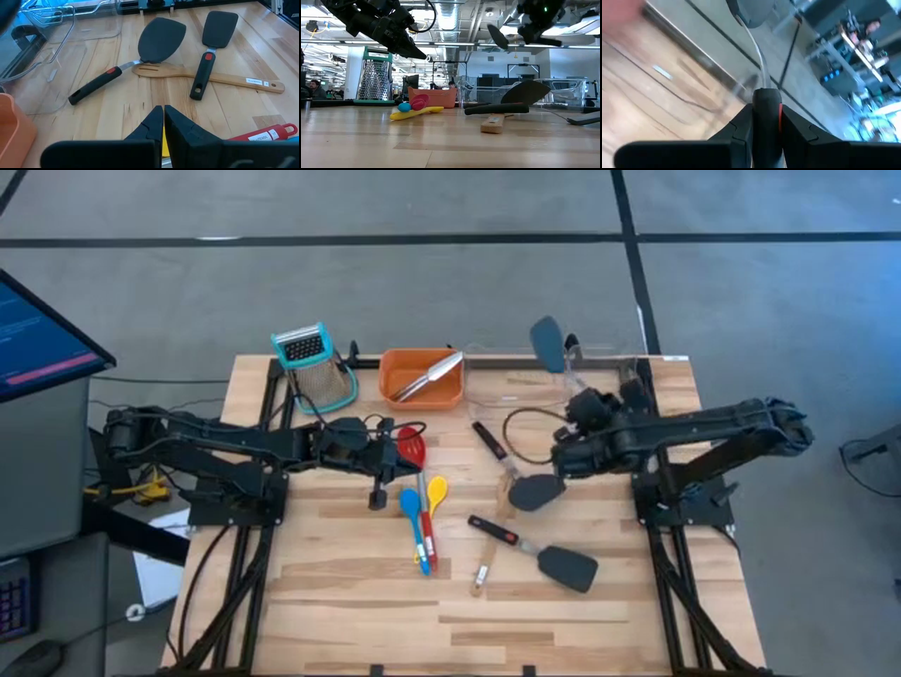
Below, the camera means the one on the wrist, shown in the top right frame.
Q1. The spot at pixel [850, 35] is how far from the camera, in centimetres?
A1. I'd estimate 285.6 cm.

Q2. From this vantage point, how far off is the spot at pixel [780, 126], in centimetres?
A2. Somewhere near 8.8 cm.

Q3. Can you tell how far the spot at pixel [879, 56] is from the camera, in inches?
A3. 113.7 in or so.

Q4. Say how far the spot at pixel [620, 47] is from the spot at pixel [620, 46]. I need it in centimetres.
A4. roughly 0.4 cm

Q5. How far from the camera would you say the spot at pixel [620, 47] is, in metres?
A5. 0.297 m.

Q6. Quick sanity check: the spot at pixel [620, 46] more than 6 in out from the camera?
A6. yep

